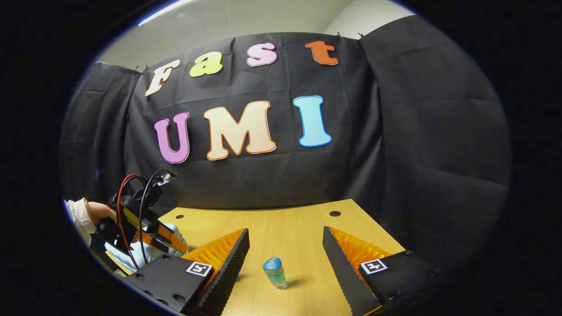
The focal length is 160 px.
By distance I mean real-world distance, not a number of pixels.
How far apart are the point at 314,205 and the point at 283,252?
0.402 m

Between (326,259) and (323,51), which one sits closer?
(326,259)

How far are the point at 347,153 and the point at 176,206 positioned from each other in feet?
3.808

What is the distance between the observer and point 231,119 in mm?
762

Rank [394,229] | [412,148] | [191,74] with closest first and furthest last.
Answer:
[412,148]
[394,229]
[191,74]

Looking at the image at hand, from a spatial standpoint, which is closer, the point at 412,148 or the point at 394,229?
the point at 412,148

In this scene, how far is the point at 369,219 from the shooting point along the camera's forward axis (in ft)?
1.744

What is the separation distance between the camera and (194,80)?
743mm

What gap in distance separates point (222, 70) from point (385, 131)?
3.552 ft

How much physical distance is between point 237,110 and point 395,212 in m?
1.136

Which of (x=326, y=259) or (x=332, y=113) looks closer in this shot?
(x=326, y=259)

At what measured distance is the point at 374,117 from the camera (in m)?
0.762

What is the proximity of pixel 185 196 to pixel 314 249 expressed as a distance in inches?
32.33

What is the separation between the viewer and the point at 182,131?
73.5 cm

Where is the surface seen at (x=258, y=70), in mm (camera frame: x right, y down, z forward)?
(-135, -587, 760)

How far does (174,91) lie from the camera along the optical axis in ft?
2.420

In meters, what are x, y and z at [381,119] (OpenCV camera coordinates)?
(0.609, -0.273, 0.765)

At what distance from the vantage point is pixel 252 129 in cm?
76.6

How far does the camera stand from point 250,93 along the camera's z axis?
2.506ft

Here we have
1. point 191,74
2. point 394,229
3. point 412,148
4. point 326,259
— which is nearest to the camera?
point 326,259

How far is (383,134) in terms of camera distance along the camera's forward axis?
0.769 meters

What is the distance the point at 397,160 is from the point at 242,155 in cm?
85.9

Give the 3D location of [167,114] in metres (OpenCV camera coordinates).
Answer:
(-0.727, -0.327, 0.739)
